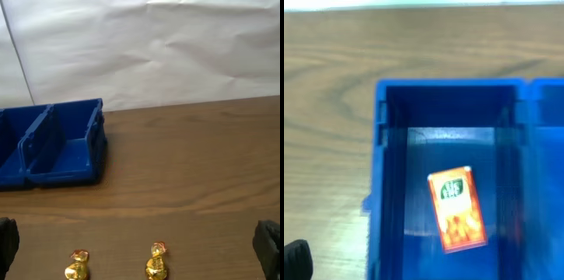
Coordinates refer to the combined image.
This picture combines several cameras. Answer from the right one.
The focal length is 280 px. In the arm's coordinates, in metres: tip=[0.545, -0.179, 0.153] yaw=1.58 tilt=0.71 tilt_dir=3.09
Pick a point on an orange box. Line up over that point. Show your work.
Orange box: pixel (456, 211)
Where the gripper would land: (438, 240)
Offset right in the image ≈ 0.013 m
Offset up in the image ≈ 0.024 m
Image right, in the arm's axes = (cos(yaw), sin(yaw)) = (cos(1.58), sin(1.58)) = (-0.009, 1.000)
Image up, in the arm's axes = (-sin(yaw), cos(yaw)) = (-1.000, -0.009)
Move = offset right * image right + offset up * image up = 0.013 * (-0.009, 1.000) + 0.024 * (-1.000, -0.009) = (-0.024, 0.013) m
Target = tip + move = (0.545, -0.179) + (-0.024, 0.013) = (0.521, -0.166) m
Length of the move = sqrt((-0.024)^2 + 0.013^2) = 0.027 m
Lined up before the move (within 0.02 m)? 0.027 >= 0.02, so no
